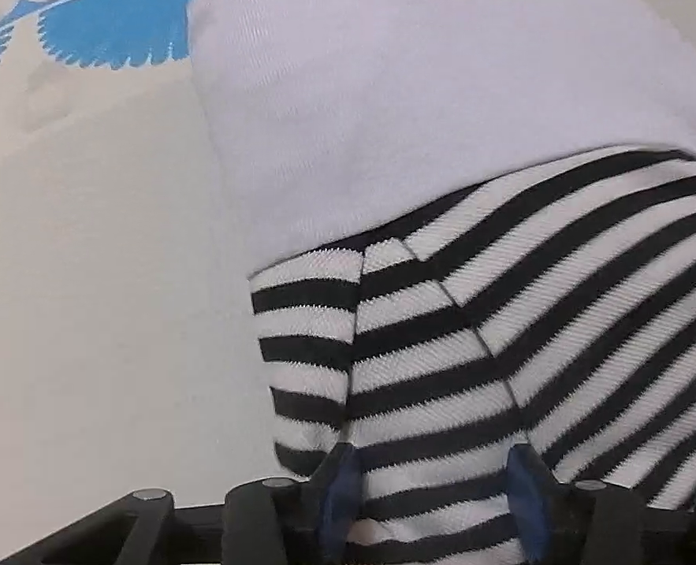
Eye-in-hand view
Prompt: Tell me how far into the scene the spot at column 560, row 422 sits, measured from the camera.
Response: 14.5 cm

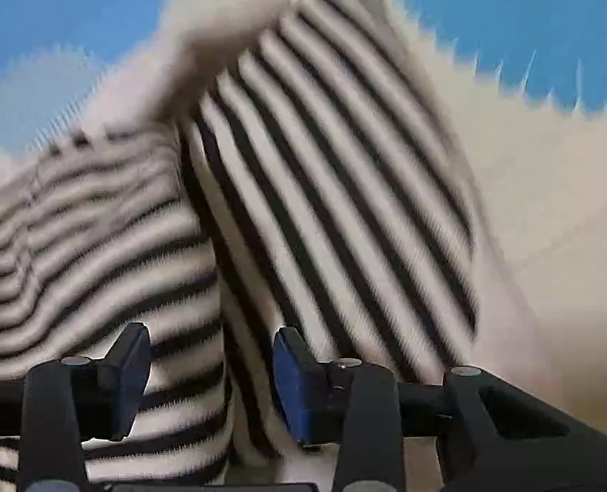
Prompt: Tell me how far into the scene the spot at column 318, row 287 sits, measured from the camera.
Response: 22.6 cm

